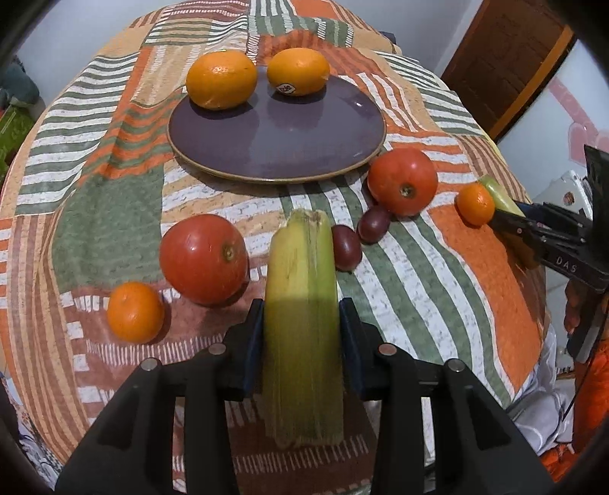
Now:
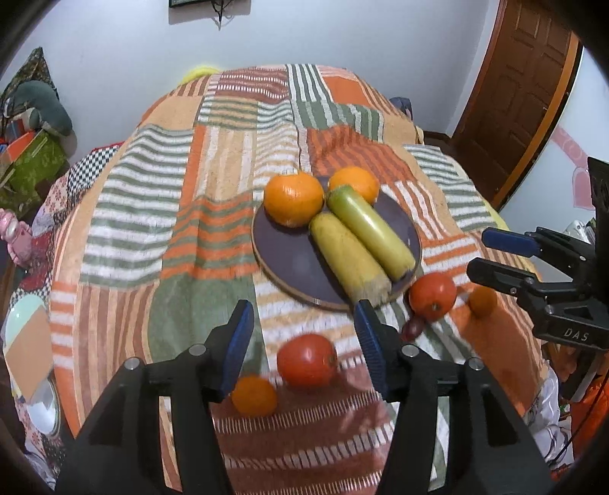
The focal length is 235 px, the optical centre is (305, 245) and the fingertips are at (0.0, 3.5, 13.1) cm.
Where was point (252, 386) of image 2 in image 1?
[126, 295]
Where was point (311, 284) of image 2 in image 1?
[229, 160]
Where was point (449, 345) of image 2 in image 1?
[430, 254]
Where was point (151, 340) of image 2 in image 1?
[53, 251]
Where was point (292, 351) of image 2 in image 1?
[174, 238]
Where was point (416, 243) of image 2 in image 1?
[379, 121]
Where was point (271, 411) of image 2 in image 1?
[155, 335]
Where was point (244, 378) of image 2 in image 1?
[123, 286]
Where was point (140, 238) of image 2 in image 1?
[71, 157]
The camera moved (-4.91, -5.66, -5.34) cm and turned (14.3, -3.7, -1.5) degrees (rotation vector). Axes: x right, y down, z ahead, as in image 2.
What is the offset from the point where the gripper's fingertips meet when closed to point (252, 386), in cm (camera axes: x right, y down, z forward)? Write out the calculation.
In image 1: (126, 295)
Lens distortion: too large to triangulate
Estimated depth: about 14.5 cm
Right of the camera: about -3.9 cm
Down from the camera: about 10.2 cm
Offset = (right, down, depth) - fingertips = (-3.9, 10.2, 14.5) - (0.0, 3.5, 13.1) = (-3.9, 6.7, 1.4) cm
Between the fingers? no
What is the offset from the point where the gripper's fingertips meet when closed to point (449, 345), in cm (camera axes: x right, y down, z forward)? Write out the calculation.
In image 1: (430, 254)
Lens distortion: too large to triangulate
Estimated depth: about 18.0 cm
Right of the camera: about 13.9 cm
Down from the camera: about 9.7 cm
Offset = (right, down, depth) - fingertips = (13.9, 9.7, 18.0) - (0.0, 3.5, 13.1) = (13.9, 6.2, 4.9) cm
Between the fingers? no
